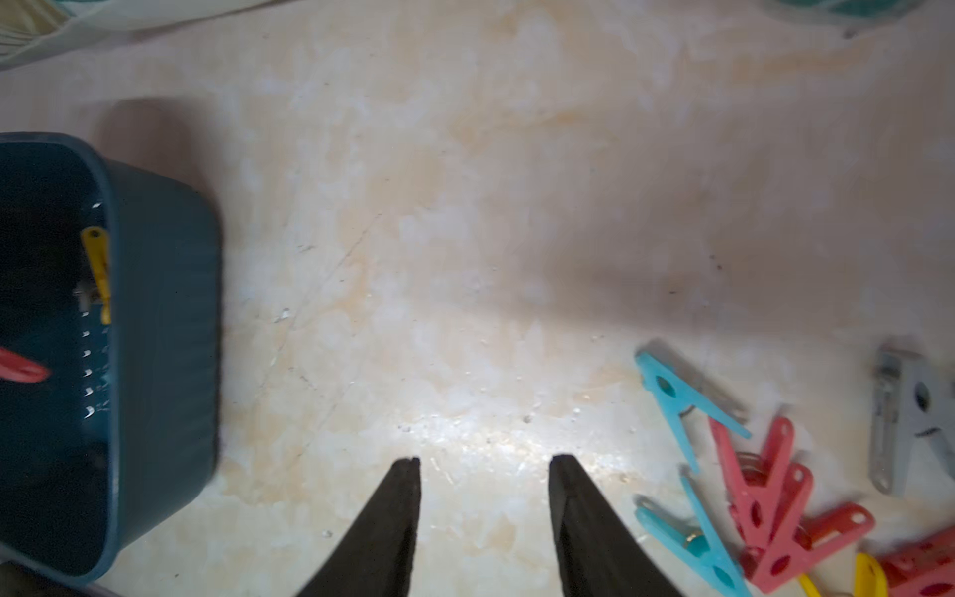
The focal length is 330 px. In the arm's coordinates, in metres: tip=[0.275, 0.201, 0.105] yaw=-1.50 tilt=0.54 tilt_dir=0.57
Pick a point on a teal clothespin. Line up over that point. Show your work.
Teal clothespin: at (671, 390)
Going straight down, the gripper lands at: (536, 394)
Gap right in the picture ~ 0.066 m
Gap up in the picture ~ 0.008 m
Picture right, in the arm's axes = (cos(yaw), sin(yaw)) = (cos(-1.50), sin(-1.50)) = (0.071, -0.997)
Picture up, in the arm's axes = (-sin(yaw), cos(yaw)) = (0.997, 0.071)
Move = gap right * picture right + gap up * picture up = 0.066 * (0.071, -0.997) + 0.008 * (0.997, 0.071) = (0.013, -0.065) m
Target = tip + move = (0.275, 0.201) + (0.013, -0.065) = (0.288, 0.136) m
Length of the move = sqrt(0.013**2 + (-0.065)**2) = 0.066 m
Already lined up (within 0.02 m)? 0.066 >= 0.02, so no
